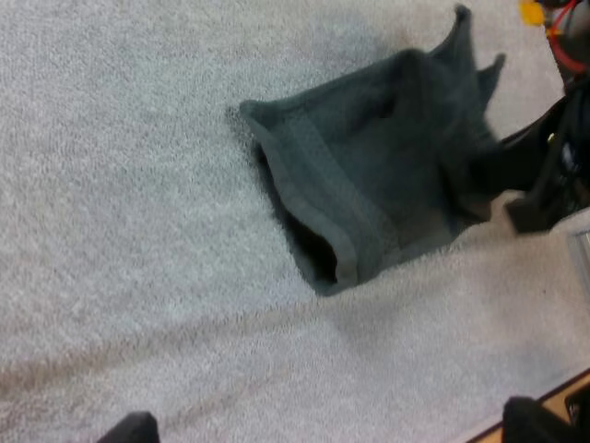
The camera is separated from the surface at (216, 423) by 12.9 inches.
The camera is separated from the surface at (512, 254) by 19.5 inches.
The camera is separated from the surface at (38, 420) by 11.1 inches.
